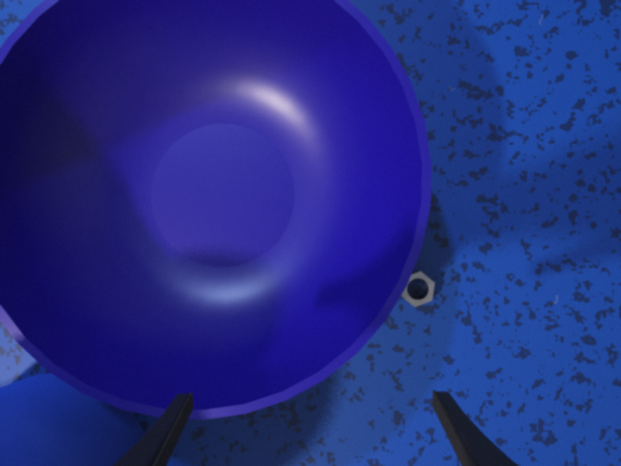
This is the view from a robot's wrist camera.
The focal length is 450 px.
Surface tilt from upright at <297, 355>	25°
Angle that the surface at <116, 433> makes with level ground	87°
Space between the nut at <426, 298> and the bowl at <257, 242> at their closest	2.5 cm
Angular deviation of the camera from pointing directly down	2°
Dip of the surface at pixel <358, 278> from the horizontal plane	55°
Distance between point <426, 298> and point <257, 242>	7.3 cm
